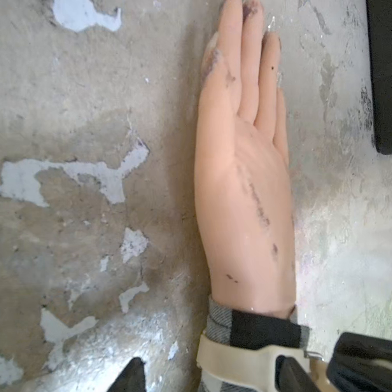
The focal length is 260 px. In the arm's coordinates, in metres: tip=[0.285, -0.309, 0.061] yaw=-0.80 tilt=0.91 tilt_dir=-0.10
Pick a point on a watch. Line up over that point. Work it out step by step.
Watch: at (233, 353)
Where the gripper would land: (146, 338)
Error right in the picture ≈ 0.026 m
Error up in the picture ≈ -0.005 m
Picture right, in the arm's axes = (cos(yaw), sin(yaw)) = (cos(-0.80), sin(-0.80)) = (0.697, -0.717)
Picture up, in the arm's axes = (-sin(yaw), cos(yaw)) = (0.717, 0.697)
Move = error right · picture right + error up · picture up = 0.026 · (0.697, -0.717) + (-0.005) · (0.717, 0.697) = (0.015, -0.022) m
Target = tip + move = (0.285, -0.309) + (0.015, -0.022) = (0.300, -0.331) m
Distance to move = √(0.015² + (-0.022)²) = 0.027 m
Lined up already (within 0.02 m)? 0.027 ≥ 0.02, so no
